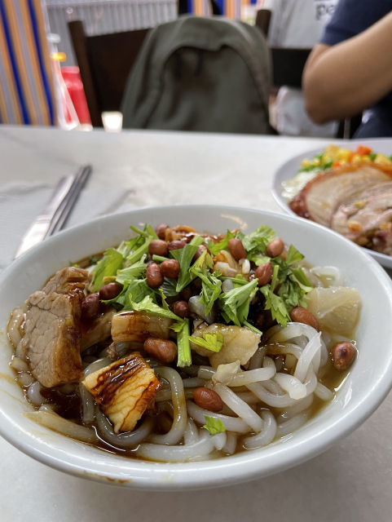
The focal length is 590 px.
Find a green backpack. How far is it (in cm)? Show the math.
Location: (200, 78)
Endpoints: (125, 88), (269, 68)
Size in pixels = sqrt((269 - 125)**2 + (88 - 68)**2) = 145 px
True size ~ 29.0 cm
Depth = focal length * true size / size in pixels = 590 * 29.0 / 145 = 118.0 cm
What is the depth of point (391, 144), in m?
0.93
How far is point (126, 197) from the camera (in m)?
0.85
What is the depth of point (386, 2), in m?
1.10
